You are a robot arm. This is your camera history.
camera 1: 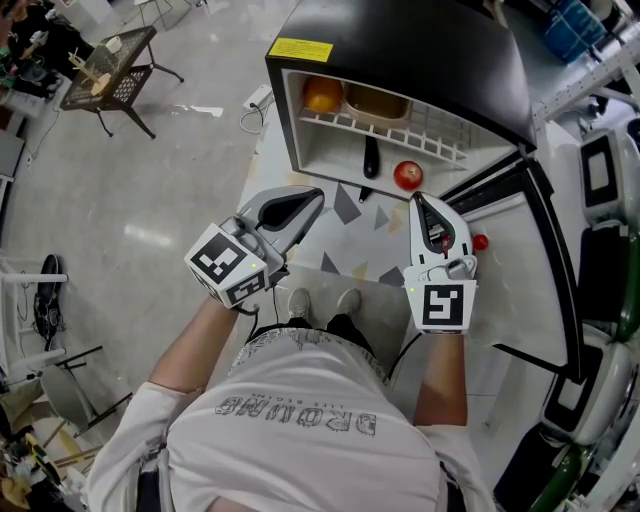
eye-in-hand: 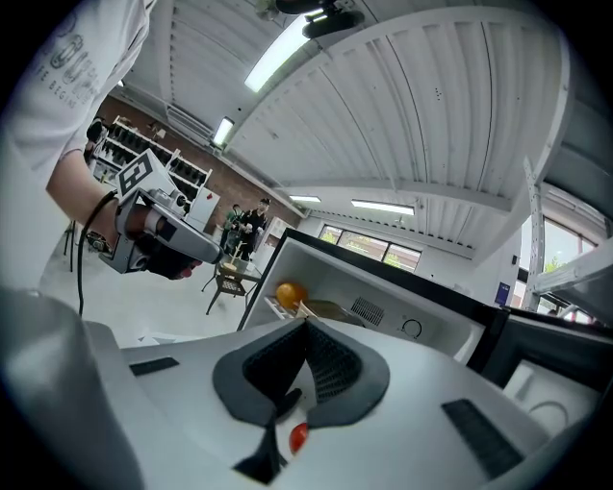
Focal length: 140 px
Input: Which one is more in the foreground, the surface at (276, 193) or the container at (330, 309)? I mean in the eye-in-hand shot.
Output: The container at (330, 309)
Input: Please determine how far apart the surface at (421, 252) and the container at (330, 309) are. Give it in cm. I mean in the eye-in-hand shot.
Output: Around 394 centimetres
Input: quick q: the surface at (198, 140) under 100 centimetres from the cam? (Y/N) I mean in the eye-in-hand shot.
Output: N
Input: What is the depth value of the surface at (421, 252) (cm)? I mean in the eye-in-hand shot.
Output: Around 308 centimetres
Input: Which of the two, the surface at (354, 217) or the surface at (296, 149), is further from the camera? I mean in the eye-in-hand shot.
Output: The surface at (354, 217)
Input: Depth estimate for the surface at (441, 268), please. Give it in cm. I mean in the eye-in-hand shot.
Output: Around 258 centimetres
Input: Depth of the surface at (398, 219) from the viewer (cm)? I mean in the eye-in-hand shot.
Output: Around 258 centimetres
